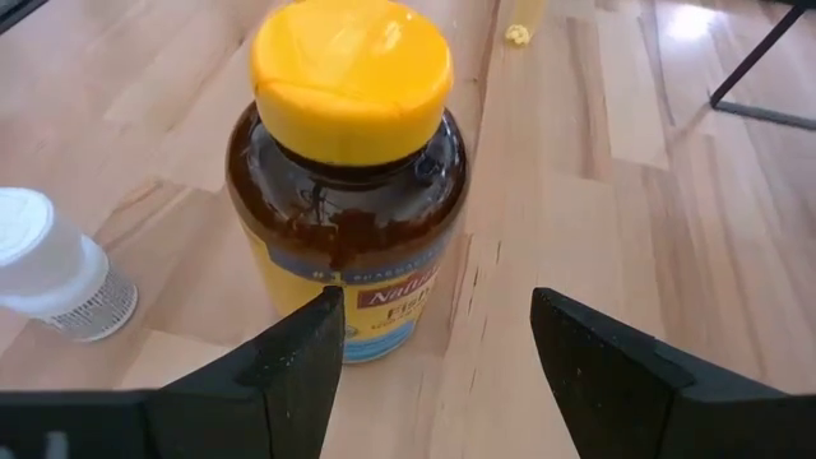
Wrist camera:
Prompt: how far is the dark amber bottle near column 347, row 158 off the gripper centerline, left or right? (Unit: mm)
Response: left 24mm

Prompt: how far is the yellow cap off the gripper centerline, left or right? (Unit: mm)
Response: left 22mm

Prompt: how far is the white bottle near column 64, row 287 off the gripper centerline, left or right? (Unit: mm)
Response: left 136mm

